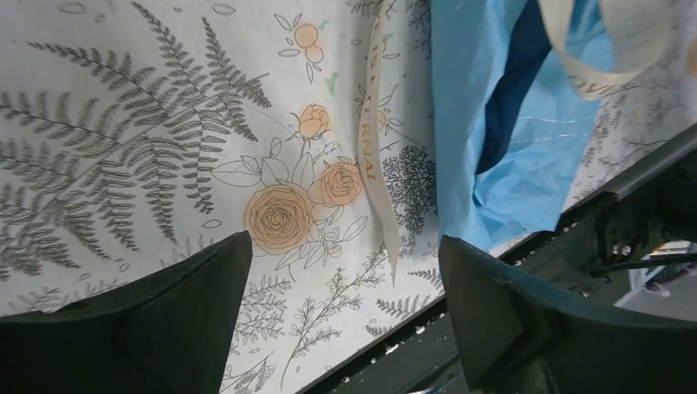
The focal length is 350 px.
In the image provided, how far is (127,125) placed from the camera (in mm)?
161

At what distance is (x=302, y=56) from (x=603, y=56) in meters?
0.174

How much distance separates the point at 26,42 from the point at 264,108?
0.097 metres

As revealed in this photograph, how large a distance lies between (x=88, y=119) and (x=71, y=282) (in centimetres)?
7.8

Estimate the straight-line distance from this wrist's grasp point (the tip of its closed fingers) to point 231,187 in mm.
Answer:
75

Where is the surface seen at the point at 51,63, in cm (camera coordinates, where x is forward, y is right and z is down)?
(14.6, -12.5, -5.7)

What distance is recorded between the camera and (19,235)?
15.5 centimetres

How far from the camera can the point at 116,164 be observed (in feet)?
0.534

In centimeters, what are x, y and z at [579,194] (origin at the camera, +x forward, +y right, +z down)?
(30.1, 19.8, -0.5)

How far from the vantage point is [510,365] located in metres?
0.086

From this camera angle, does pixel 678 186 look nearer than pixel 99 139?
No

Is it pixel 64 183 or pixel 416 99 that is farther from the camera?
pixel 416 99

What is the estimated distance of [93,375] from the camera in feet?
0.198

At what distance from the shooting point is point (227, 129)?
17.9cm

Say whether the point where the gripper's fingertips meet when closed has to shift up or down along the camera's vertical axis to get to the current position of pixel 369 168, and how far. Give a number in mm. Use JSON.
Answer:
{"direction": "up", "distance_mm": 38}

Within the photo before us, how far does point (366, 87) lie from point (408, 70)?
30 millimetres

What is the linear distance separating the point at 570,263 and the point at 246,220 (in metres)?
0.286

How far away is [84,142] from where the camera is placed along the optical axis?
156mm

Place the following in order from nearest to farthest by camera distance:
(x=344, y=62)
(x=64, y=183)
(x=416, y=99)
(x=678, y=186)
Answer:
1. (x=64, y=183)
2. (x=344, y=62)
3. (x=416, y=99)
4. (x=678, y=186)

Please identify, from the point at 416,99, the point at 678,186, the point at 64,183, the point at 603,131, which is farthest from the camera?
the point at 678,186

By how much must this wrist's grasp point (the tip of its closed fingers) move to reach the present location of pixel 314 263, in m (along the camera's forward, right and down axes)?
(0.065, -0.019, 0.020)

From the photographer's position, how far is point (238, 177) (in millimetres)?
186

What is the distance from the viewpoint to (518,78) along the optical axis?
0.576 ft

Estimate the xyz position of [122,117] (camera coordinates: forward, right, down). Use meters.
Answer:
(0.160, -0.104, -0.038)

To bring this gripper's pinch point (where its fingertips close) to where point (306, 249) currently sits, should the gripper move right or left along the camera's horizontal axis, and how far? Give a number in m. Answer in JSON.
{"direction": "left", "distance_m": 0.023}

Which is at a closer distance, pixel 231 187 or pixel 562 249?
pixel 231 187

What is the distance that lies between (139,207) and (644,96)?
396mm
